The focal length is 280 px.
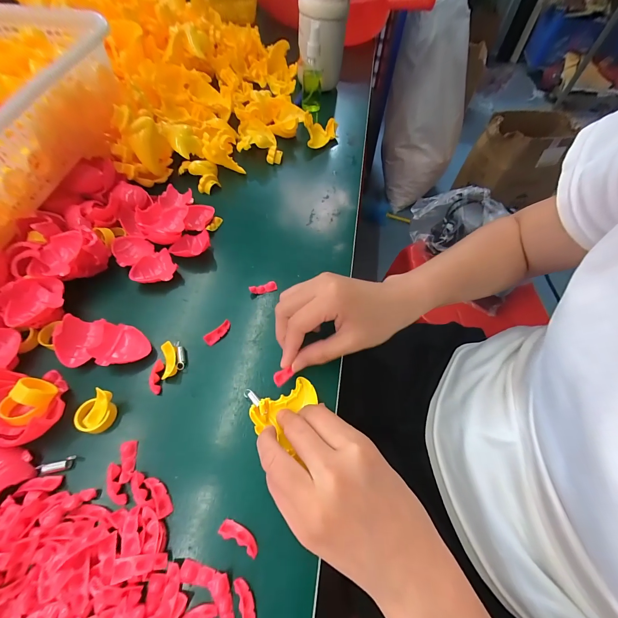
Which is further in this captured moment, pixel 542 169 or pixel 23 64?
pixel 542 169

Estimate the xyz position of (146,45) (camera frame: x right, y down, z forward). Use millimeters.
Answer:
(-247, -400, 432)

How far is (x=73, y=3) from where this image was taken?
421 millimetres

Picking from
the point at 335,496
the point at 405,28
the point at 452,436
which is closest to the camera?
the point at 335,496

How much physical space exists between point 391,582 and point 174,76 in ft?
2.011

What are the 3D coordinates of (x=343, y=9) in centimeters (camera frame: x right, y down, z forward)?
(5.8, -50.5, 48.0)

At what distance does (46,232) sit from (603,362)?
1.508ft

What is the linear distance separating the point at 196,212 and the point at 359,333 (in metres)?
0.257

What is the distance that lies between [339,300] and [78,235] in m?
0.258

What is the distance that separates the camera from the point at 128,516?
19.5cm

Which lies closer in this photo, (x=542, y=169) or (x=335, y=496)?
(x=335, y=496)

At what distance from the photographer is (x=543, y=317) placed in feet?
1.864

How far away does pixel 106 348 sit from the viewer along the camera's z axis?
0.247m

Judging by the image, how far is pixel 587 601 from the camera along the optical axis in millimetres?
203

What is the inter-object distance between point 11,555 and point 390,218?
1544mm

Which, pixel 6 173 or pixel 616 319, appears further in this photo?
pixel 6 173

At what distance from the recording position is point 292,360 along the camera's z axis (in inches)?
9.34

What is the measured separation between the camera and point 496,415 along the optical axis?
0.276 meters

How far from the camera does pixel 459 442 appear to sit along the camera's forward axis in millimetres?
281

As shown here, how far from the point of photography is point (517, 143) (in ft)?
3.627

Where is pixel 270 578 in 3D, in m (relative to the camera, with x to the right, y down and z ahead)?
(-0.025, 0.179, 0.190)

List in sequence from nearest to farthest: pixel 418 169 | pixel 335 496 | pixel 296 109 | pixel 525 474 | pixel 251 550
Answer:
pixel 335 496
pixel 251 550
pixel 525 474
pixel 296 109
pixel 418 169

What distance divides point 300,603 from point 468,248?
1.102 ft
